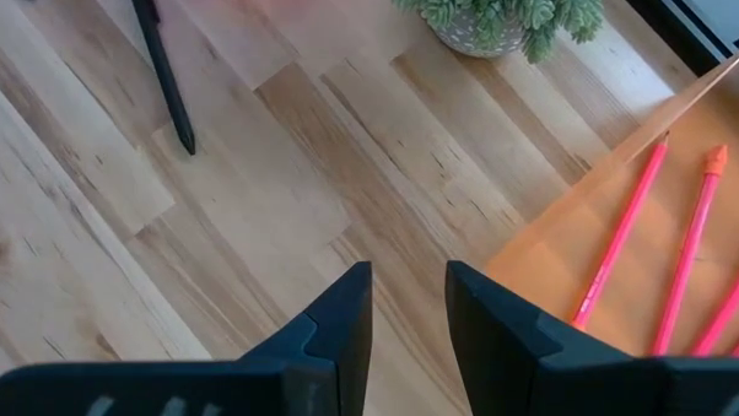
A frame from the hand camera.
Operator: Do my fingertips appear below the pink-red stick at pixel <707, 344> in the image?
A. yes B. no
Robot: B. no
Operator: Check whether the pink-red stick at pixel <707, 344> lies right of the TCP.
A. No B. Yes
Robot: B. Yes
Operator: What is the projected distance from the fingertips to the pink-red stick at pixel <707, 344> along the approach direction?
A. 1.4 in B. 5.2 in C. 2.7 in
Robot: B. 5.2 in
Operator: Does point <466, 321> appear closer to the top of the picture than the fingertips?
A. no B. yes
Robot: A. no
